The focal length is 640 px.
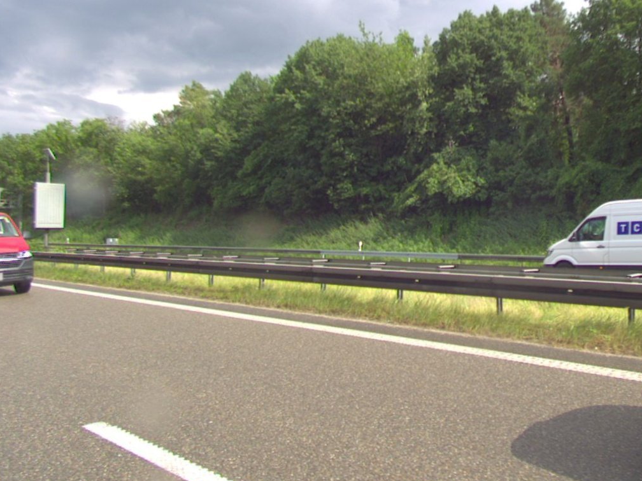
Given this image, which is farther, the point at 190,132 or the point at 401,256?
the point at 190,132

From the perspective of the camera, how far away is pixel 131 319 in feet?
37.5

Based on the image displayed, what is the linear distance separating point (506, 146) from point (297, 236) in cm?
1914

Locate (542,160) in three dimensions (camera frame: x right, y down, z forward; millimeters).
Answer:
(13966, -4886, 38413)

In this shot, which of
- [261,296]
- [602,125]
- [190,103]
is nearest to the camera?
[261,296]

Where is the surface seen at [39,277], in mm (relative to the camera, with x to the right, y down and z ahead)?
(-8641, 1085, 21677)

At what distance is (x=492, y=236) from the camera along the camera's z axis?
126ft

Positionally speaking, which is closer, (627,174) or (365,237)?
(627,174)

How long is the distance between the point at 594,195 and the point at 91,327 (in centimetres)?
3128

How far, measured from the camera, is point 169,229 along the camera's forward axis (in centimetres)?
7552

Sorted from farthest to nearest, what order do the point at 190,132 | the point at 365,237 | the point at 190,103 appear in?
the point at 190,103 > the point at 190,132 > the point at 365,237

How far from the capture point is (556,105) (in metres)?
47.9

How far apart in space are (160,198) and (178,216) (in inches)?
200

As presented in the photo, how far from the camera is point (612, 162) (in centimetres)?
3652

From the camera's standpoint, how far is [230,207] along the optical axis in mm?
63180

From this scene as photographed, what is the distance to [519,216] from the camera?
126ft

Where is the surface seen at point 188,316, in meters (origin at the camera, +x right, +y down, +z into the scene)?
(-2.26, 1.28, 11.68)

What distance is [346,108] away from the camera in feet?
165

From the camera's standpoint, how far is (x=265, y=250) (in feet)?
181

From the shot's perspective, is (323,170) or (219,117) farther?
(219,117)

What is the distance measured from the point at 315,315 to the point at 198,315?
82.8 inches

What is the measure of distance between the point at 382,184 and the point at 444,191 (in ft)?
29.2

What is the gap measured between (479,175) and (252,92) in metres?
34.1
